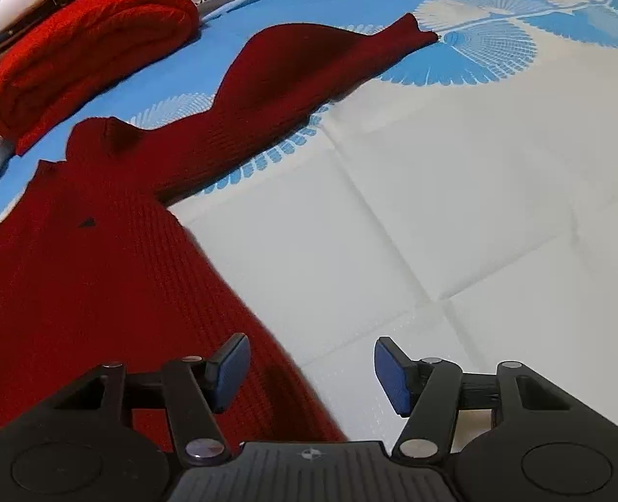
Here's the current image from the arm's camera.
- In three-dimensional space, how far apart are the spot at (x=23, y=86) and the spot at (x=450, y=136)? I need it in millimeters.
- 893 mm
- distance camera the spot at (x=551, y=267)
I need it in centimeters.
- 19.8 cm
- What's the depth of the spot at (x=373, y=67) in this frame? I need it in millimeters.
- 385 mm
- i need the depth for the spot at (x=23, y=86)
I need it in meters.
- 0.591 m
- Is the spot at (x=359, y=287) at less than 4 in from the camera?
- no
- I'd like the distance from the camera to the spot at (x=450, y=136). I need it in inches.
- 11.5 in
